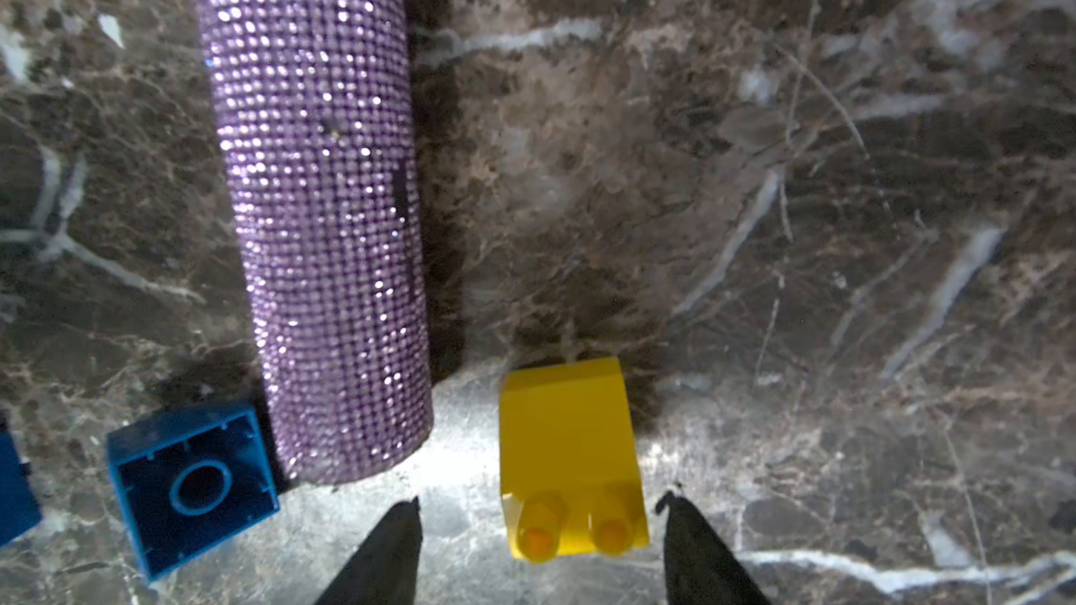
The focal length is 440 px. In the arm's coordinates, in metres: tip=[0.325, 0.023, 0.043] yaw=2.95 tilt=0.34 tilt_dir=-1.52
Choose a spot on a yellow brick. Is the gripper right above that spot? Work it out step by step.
Yellow brick: at (565, 438)
Spot straight below the gripper: (536, 522)
Error right in the image ~ 0.006 m
Error up in the image ~ 0.012 m
Image right, in the arm's axes = (cos(yaw), sin(yaw)) = (cos(2.95), sin(2.95)) = (-0.982, 0.190)
Image up, in the arm's axes = (-sin(yaw), cos(yaw)) = (-0.190, -0.982)
Move = error right * image right + error up * image up = 0.006 * (-0.982, 0.190) + 0.012 * (-0.190, -0.982) = (-0.008, -0.011) m
Target = tip + move = (0.325, 0.023) + (-0.008, -0.011) = (0.317, 0.012) m
Length of the move = sqrt((-0.008)**2 + (-0.011)**2) = 0.014 m
Lined up (within 0.02 m)? 0.014 < 0.02, so yes
